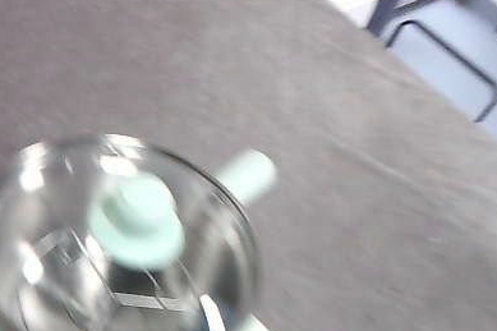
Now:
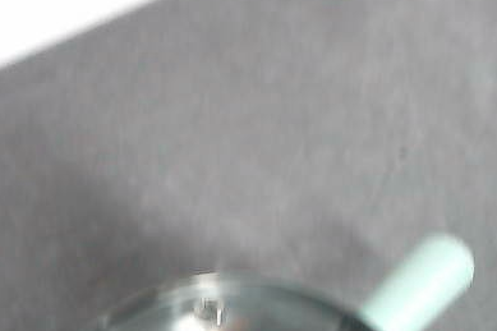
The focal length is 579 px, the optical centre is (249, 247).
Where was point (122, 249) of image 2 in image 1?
[3, 164]
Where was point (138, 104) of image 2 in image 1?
[16, 56]
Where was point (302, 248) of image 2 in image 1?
hidden
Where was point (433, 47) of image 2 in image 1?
[254, 62]
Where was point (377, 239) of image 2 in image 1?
hidden
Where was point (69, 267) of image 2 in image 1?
out of view
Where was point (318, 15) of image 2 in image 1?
[169, 21]
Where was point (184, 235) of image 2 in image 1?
hidden
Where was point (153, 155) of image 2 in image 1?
[30, 98]
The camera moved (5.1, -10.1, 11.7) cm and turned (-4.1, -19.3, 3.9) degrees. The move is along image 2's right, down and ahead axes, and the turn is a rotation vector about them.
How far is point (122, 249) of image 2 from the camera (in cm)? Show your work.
In image 1: (3, 164)
Lens distortion: small
With the camera's turn undone = (3, 164) rotated by (4.1, 19.3, -3.9) degrees = (204, 139)
Disparity in y = 139 - 249 = -110 px
Pixels from centre = 139 - 247 = -108 px
Depth = (focal length · move down - pixels from centre · move ahead) / disparity = (579 · (-10.1) - (-108) · 11.7) / (-110) = (-5847.9 - (-1263.6)) / (-110) = -4584.3 / (-110) = 41.7 cm
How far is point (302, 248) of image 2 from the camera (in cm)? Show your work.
In image 1: hidden, so can't triangulate
Estimated depth ≈ 42.7 cm
